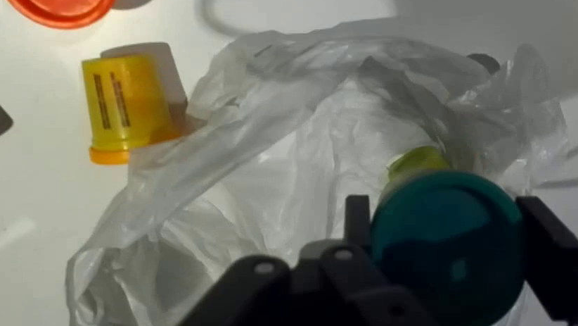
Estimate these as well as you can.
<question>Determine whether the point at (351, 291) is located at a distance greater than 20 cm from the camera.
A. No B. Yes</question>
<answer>A</answer>
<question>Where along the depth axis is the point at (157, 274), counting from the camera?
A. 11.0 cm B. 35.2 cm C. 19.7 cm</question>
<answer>B</answer>
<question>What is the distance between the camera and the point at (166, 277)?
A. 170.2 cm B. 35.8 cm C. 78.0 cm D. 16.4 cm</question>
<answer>B</answer>
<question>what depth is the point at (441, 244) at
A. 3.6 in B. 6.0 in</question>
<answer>B</answer>
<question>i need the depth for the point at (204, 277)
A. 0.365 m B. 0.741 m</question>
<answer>A</answer>
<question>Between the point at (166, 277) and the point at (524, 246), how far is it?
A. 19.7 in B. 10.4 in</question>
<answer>B</answer>
